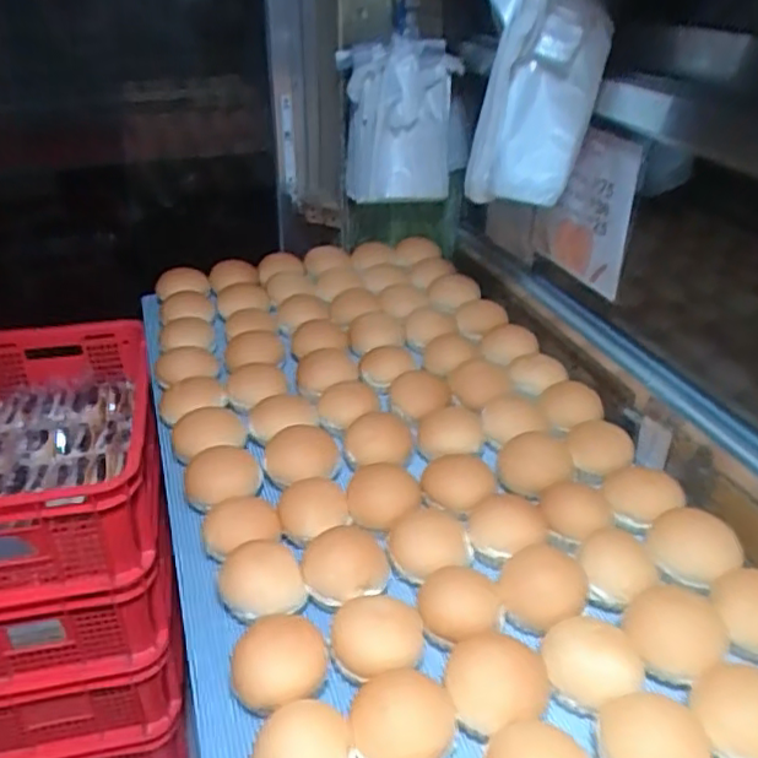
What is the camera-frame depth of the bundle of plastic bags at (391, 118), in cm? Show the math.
Edge pixels: (399, 35), (399, 202)
Real size parallel to the image plane ≈ 31.6 cm
Apparent size = 202 - 35 = 167 px
Focal length ≈ 700 px
Depth = focal length · real size / apparent size = 700 · 31.6 / 167 = 132.5 cm
